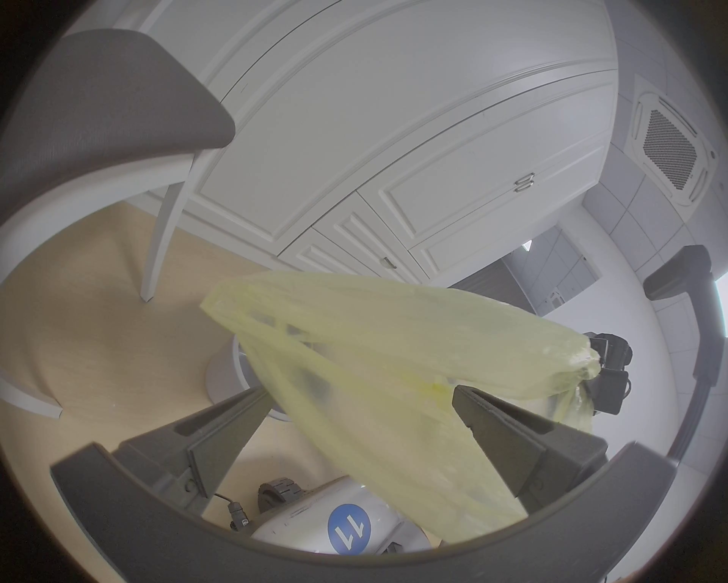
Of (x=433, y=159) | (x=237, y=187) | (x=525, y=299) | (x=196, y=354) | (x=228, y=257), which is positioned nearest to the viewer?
(x=196, y=354)

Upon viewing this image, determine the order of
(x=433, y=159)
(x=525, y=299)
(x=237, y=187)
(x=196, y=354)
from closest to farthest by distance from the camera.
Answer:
(x=196, y=354) → (x=237, y=187) → (x=433, y=159) → (x=525, y=299)

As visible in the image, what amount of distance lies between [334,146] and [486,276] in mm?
6094

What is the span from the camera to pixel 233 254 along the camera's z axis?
1.985 feet

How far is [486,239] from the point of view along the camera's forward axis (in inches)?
36.11

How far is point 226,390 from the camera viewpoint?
279 millimetres

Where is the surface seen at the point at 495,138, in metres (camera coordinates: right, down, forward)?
(0.412, -0.480, 0.442)

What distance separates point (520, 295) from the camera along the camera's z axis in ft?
14.773

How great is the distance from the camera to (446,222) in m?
0.741

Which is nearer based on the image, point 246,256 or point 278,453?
point 278,453

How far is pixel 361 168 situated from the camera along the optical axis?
477 millimetres

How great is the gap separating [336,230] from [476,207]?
0.572 meters

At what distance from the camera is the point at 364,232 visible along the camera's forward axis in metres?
0.680

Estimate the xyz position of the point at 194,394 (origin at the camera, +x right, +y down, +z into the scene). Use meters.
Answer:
(-0.373, 0.225, 0.316)

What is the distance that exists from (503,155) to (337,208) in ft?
1.979

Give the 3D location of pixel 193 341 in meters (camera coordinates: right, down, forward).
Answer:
(-0.411, 0.120, 0.375)

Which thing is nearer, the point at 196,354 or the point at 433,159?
the point at 196,354

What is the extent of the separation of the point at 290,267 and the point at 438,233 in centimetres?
63.0

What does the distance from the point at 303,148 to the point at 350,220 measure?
0.271 meters

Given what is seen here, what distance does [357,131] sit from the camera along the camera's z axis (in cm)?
38.7

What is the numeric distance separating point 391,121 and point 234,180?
16.43 inches

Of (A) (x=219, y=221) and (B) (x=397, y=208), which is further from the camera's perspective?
(B) (x=397, y=208)

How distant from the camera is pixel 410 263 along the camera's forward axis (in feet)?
3.055
